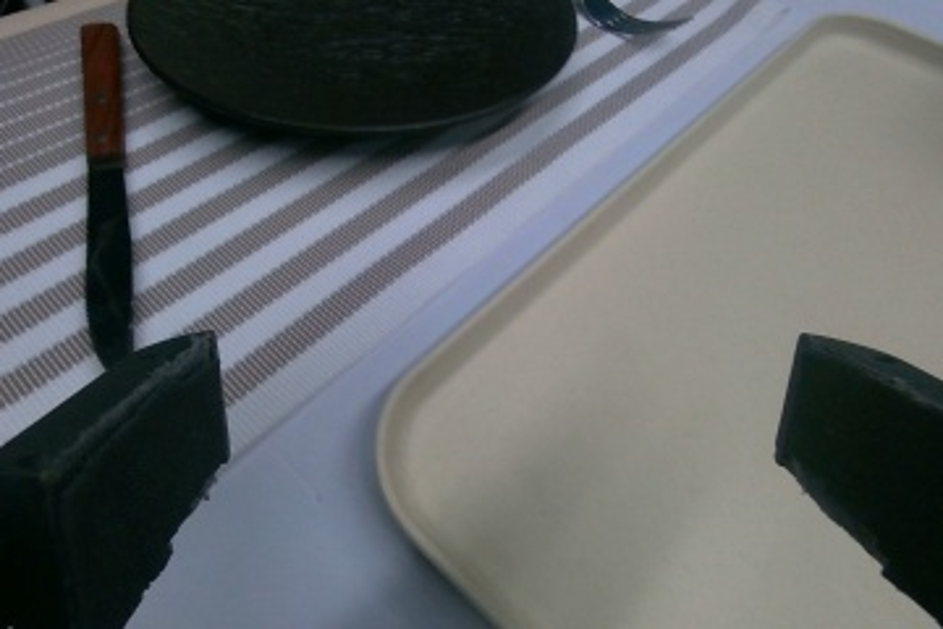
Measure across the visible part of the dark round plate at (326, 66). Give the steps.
Physical size: about 17.1 cm
Edges: (150, 66), (561, 66)
Apparent size = 561 - 150 = 411 px
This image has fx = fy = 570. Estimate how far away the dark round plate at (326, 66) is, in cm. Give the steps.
Distance from the camera = focal length * physical size / apparent size = 570 * 17.1 / 411 = 23.7 cm
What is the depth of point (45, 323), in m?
0.183
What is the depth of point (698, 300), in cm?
20.5
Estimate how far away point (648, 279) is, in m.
0.209
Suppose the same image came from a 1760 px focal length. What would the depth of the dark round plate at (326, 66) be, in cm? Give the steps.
Distance from the camera = focal length * physical size / apparent size = 1760 * 17.1 / 411 = 73.2 cm
